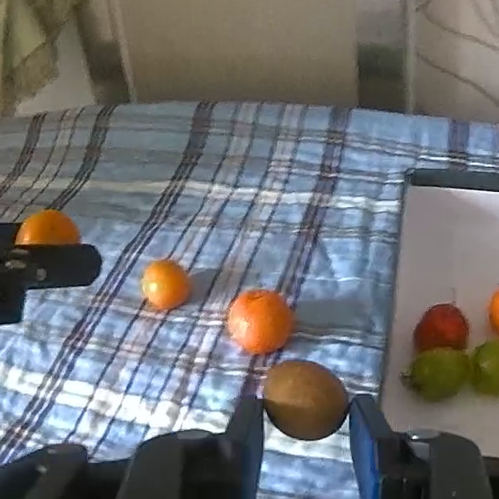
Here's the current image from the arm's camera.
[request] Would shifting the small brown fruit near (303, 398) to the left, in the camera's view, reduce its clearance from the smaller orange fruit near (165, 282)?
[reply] Yes
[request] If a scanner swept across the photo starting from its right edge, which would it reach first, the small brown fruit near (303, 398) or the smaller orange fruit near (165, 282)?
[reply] The small brown fruit
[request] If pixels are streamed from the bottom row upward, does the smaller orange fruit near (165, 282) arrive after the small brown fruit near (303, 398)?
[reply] Yes
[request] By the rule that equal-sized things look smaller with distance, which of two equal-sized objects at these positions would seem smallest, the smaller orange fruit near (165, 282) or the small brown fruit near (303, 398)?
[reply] The smaller orange fruit
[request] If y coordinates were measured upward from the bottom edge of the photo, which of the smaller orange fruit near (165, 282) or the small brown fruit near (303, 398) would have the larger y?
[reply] The smaller orange fruit
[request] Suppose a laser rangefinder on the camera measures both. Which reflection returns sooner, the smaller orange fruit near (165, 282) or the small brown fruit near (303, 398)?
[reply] The small brown fruit
